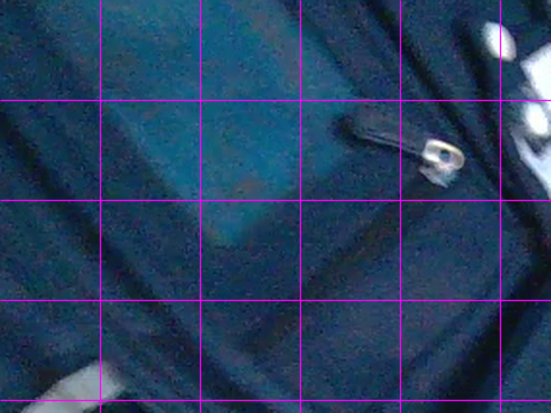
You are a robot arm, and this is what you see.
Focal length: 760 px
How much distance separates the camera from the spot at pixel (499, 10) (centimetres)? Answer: 30.7 cm.
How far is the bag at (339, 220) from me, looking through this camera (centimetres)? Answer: 22.7 cm.
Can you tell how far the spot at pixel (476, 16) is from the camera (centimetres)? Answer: 29.6 cm.
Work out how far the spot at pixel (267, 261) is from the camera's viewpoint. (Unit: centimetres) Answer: 21.2 cm.
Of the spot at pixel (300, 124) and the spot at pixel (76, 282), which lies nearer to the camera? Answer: The spot at pixel (76, 282).
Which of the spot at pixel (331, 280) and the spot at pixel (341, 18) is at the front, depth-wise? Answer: The spot at pixel (331, 280).
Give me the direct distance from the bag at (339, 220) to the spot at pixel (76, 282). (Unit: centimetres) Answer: 7.7 cm.
